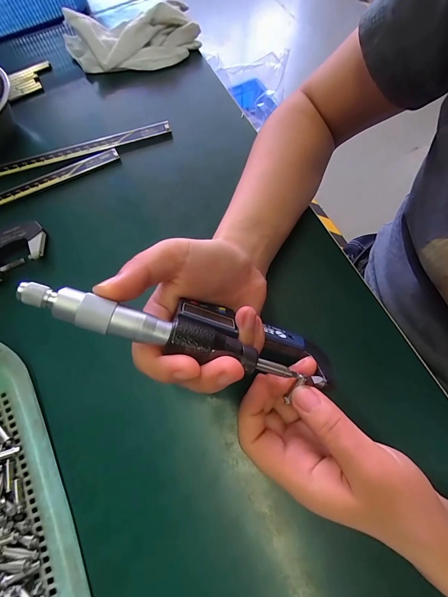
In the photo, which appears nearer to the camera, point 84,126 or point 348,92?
point 348,92

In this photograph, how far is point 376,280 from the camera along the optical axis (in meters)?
0.35

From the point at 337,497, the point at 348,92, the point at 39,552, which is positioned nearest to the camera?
the point at 337,497

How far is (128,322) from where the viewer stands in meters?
0.15

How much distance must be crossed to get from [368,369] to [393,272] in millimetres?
138

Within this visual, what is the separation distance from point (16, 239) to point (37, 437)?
0.18 metres

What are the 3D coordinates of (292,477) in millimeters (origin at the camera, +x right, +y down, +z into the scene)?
(37, 96, 160)

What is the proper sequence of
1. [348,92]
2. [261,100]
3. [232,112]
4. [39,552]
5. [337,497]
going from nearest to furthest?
1. [337,497]
2. [39,552]
3. [348,92]
4. [232,112]
5. [261,100]

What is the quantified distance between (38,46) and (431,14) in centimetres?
49.2

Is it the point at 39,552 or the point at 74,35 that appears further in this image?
the point at 74,35

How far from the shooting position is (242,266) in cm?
20.1

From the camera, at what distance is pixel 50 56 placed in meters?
0.41

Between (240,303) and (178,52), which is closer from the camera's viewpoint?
(240,303)

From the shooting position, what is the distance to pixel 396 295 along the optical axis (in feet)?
1.04

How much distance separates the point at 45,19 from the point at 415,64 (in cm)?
48.9

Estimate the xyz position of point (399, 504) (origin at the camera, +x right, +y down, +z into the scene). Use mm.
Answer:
(83, 97, 141)

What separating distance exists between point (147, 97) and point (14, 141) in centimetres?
17.3

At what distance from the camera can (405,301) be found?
12.08 inches

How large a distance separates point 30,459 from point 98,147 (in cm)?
30.6

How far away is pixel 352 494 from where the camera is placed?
0.491ft

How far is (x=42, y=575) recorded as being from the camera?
0.650 feet

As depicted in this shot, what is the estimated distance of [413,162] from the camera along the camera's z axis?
90.5cm

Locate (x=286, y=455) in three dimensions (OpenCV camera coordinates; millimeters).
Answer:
(35, 88, 167)
